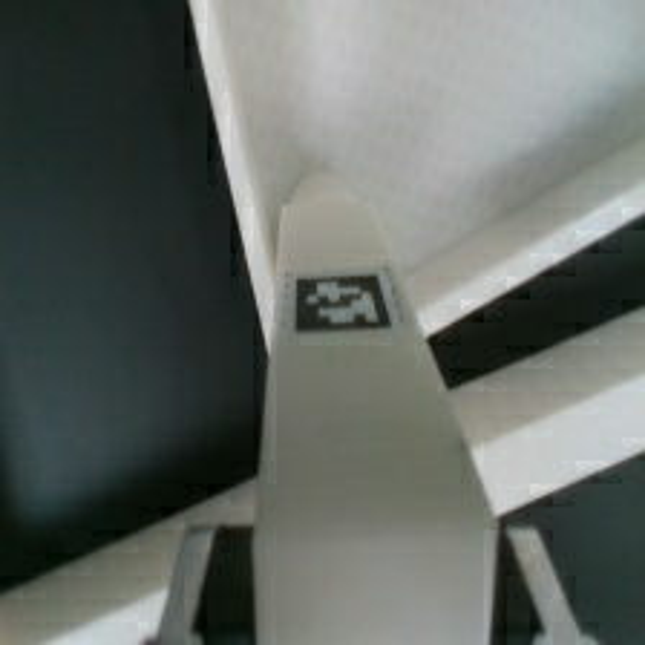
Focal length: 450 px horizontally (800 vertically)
sensor-to-spot at pixel (41, 367) distance:
18.4 cm
camera-to-spot at pixel (436, 116) distance:
17.6 cm
the spot at pixel (623, 182) camera depth:
17.8 cm
